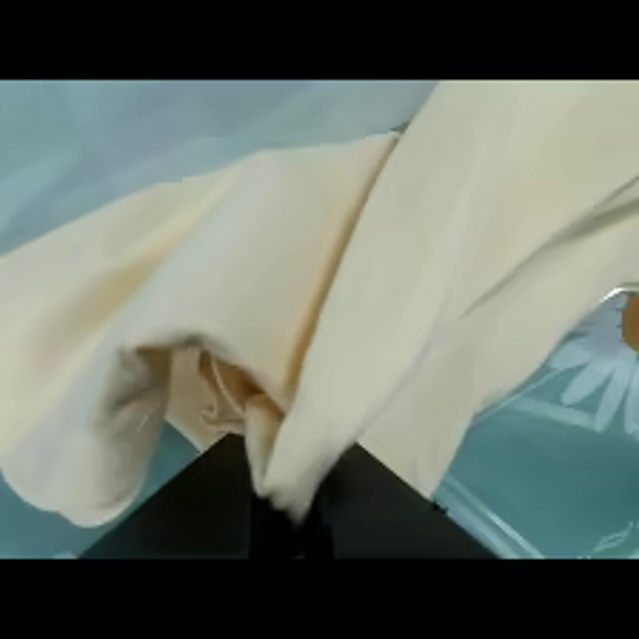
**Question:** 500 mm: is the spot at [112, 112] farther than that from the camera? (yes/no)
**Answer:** no

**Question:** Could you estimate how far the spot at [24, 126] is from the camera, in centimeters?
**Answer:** It's about 20 cm away.

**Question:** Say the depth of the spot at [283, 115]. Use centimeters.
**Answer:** Its depth is about 23 cm.

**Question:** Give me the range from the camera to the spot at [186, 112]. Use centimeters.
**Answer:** About 22 cm.

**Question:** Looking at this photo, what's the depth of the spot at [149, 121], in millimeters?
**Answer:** Roughly 216 mm from the viewpoint.

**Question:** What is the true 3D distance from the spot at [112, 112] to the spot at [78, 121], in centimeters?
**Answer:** Just about 1 cm.

